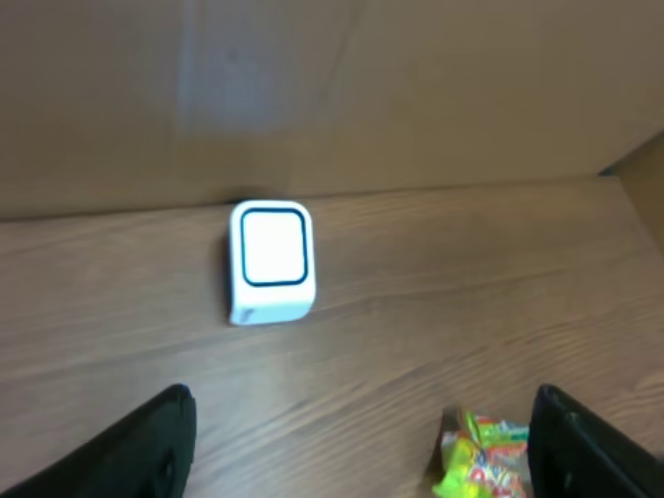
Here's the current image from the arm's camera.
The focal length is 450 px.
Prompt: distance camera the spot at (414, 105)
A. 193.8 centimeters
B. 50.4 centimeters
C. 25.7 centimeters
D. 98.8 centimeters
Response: B

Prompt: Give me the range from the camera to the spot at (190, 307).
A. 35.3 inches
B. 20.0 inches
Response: B

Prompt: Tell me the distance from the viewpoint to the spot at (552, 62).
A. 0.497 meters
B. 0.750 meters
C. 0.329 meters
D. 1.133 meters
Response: A

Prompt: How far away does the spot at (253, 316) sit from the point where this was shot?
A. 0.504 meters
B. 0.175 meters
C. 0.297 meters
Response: A

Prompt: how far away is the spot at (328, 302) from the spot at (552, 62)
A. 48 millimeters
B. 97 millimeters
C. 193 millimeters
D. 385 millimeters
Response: D

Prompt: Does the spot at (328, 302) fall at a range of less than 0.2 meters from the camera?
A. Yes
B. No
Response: B

